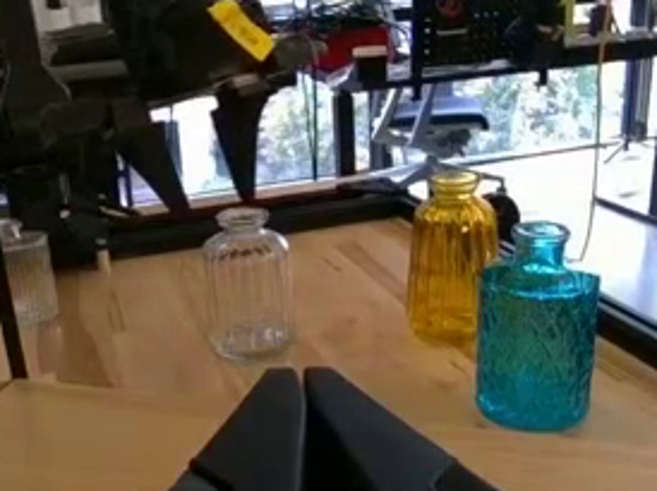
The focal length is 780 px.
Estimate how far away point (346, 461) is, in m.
0.078
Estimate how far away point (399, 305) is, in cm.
61.0
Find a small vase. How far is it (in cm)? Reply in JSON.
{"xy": [243, 252], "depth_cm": 53.6}
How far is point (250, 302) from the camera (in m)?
0.543
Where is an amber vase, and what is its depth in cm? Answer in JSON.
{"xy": [456, 243], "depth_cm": 53.4}
